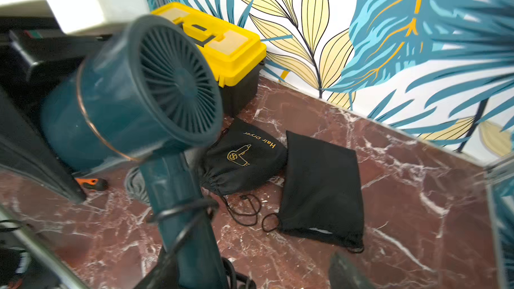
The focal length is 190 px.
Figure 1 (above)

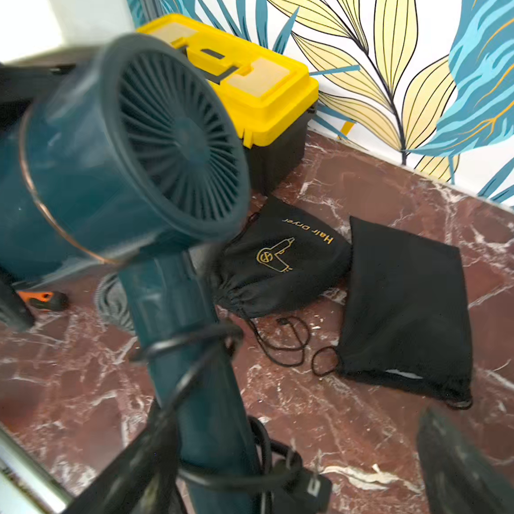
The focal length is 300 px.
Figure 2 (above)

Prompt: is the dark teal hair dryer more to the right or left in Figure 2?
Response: left

